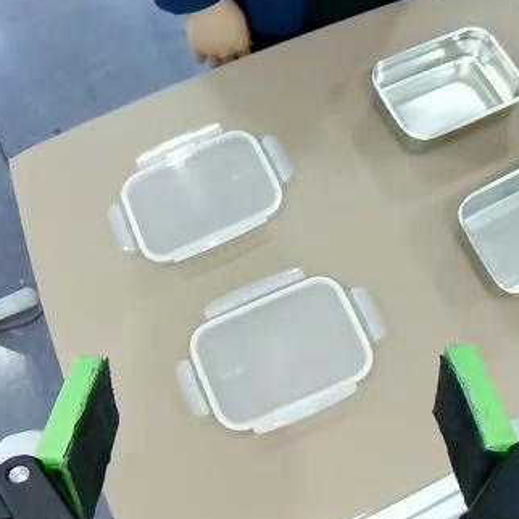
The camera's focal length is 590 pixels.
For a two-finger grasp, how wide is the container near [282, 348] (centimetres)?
16.5
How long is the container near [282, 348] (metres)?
0.238
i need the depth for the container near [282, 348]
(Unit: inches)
25.4
